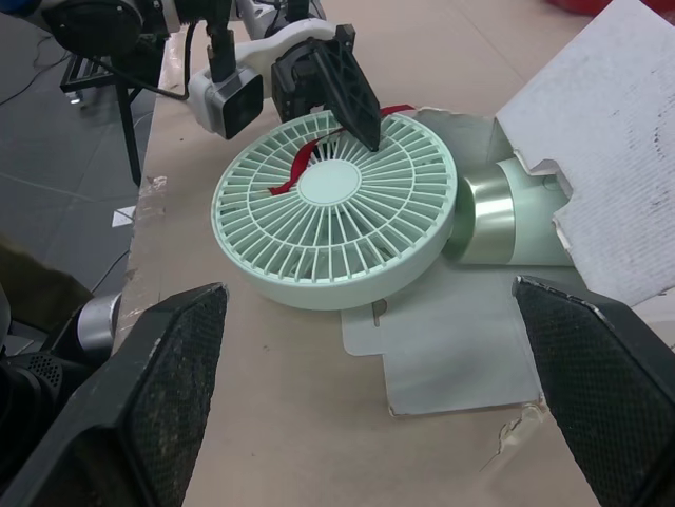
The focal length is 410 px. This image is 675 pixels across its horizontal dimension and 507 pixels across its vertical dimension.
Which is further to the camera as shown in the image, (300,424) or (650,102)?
(300,424)

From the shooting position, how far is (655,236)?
0.451ft

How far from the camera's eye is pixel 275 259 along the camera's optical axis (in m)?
0.208

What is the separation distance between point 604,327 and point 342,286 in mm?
138

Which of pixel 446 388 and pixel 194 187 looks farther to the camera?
pixel 194 187

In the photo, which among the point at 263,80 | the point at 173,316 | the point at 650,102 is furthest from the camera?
the point at 263,80

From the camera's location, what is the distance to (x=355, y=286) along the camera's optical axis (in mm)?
202

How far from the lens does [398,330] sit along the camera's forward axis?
0.805 feet

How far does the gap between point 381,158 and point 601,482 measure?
0.650 feet

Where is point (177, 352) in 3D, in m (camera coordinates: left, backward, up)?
(0.028, -0.070, -0.016)

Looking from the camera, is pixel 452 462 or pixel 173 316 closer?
pixel 173 316

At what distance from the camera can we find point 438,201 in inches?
8.40

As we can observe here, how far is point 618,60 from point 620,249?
77 millimetres

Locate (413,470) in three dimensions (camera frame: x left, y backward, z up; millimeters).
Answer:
(-36, -201, -104)

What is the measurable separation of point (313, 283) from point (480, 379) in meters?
0.108

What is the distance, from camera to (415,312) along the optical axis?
251mm

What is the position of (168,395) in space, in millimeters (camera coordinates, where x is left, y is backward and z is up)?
(27, -65, -22)

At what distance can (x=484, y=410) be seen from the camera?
216 millimetres

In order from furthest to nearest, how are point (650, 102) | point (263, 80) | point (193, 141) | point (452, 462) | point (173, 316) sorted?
point (193, 141) > point (263, 80) > point (452, 462) > point (650, 102) > point (173, 316)

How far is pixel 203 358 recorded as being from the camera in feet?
0.266

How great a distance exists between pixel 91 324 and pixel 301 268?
0.941ft

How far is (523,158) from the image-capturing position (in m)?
0.197

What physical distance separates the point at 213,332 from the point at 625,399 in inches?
3.00
